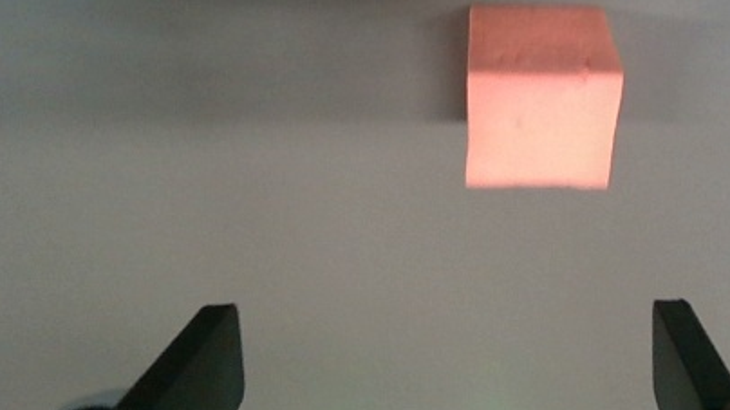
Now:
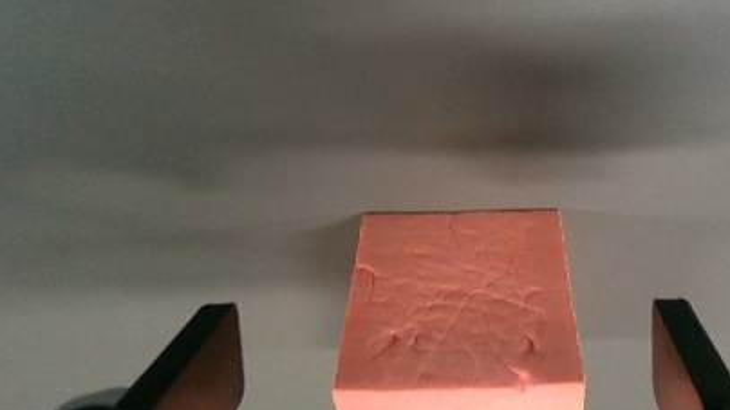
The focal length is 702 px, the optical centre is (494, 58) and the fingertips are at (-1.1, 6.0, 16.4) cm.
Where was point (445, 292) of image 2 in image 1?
[531, 38]
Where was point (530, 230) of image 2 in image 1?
[583, 14]
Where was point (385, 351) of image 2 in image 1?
[499, 60]
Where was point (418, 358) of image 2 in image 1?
[519, 63]
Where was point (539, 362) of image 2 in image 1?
[594, 65]
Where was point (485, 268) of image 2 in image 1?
[555, 29]
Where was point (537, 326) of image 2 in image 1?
[591, 53]
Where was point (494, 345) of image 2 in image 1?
[565, 58]
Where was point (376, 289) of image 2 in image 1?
[487, 37]
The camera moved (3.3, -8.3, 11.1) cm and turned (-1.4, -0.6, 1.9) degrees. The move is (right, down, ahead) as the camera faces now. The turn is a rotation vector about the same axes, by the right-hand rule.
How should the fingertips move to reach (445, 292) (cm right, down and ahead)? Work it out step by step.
In image 1: (531, 38)
Lens distortion: small
Corrected for the turn = (531, 38) rotated by (1.4, 0.6, -1.9) degrees = (537, 19)
Disparity in y = 19 - 292 = -273 px
Pixels from centre = 19 - 58 = -39 px
Depth = (focal length · move down - pixels from centre · move ahead) / disparity = (702 · (-8.3) - (-39) · 11.1) / (-273) = (-5826.6 - (-432.9)) / (-273) = -5393.7 / (-273) = 19.8 cm
Right of the camera = (x - centre x) · depth / focal length = (445 - 494) · 19.8 / 702 = -1.4 cm
Down from the camera = (y - centre y) · depth / focal length = (292 - 58) · 19.8 / 702 = 6.6 cm
Offset = (right, down, depth) - fingertips = (-1.4, 6.6, 19.8) - (-1.1, 6.0, 16.4) = (-0.3, 0.6, 3.4) cm
Between the fingers? no
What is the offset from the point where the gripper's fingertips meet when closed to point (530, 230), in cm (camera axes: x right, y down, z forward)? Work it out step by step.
In image 1: (583, 14)
Lens distortion: small
Corrected for the turn = (583, 14) rotated by (1.4, 0.6, -1.9) degrees = (589, -6)
Disparity in y = -6 - 230 = -236 px
Pixels from centre = -6 - 58 = -64 px
Depth = (focal length · move down - pixels from centre · move ahead) / disparity = (702 · (-8.3) - (-64) · 11.1) / (-236) = (-5826.6 - (-710.4)) / (-236) = -5116.2 / (-236) = 21.7 cm
Right of the camera = (x - centre x) · depth / focal length = (530 - 494) · 21.7 / 702 = 1.1 cm
Down from the camera = (y - centre y) · depth / focal length = (230 - 58) · 21.7 / 702 = 5.3 cm
Offset = (right, down, depth) - fingertips = (1.1, 5.3, 21.7) - (-1.1, 6.0, 16.4) = (2.2, -0.7, 5.3) cm
Between the fingers? no
